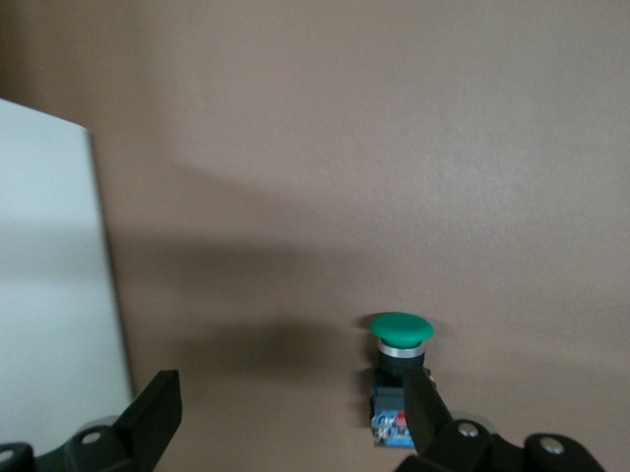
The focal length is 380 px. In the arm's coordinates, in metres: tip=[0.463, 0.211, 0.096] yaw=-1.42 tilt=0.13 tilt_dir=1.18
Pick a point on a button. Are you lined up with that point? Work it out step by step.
Button: pixel (401, 338)
Spot straight below the gripper: (316, 319)
Gap right in the image ≈ 0.053 m
Gap up in the image ≈ -0.004 m
Image right, in the arm's axes = (cos(yaw), sin(yaw)) = (cos(-1.42), sin(-1.42)) = (0.150, -0.989)
Image up, in the arm's axes = (-sin(yaw), cos(yaw)) = (0.989, 0.150)
Move = gap right · image right + gap up · image up = 0.053 · (0.150, -0.989) + (-0.004) · (0.989, 0.150) = (0.004, -0.053) m
Target = tip + move = (0.463, 0.211) + (0.004, -0.053) = (0.467, 0.158) m
Distance to move = √(0.004² + (-0.053)²) = 0.053 m
Lined up (within 0.02 m)? 0.053 ≥ 0.02, so no
